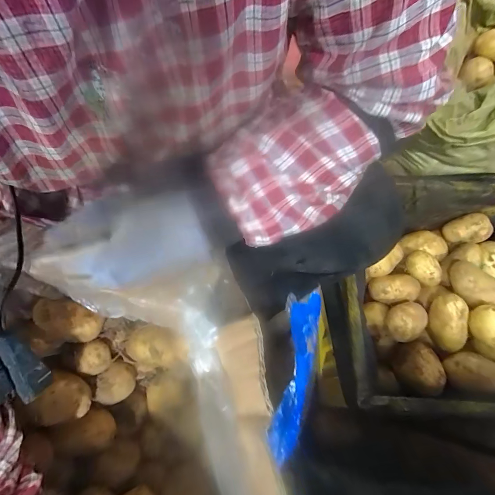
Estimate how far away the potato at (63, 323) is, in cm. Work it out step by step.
Edge pixels: (35, 303), (96, 337)
Actual size ≈ 10.8 cm
Size in pixels = √((96 − 35)² + (337 − 303)²) = 70 px
Focal length ≈ 290 px
Distance = focal length × actual size / size in pixels = 290 × 10.8 / 70 = 44.7 cm
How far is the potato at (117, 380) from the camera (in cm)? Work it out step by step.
Edge pixels: (115, 360), (115, 404)
Actual size ≈ 7.2 cm
Size in pixels = 404 − 360 = 44 px
Distance = focal length × actual size / size in pixels = 290 × 7.2 / 44 = 47.5 cm
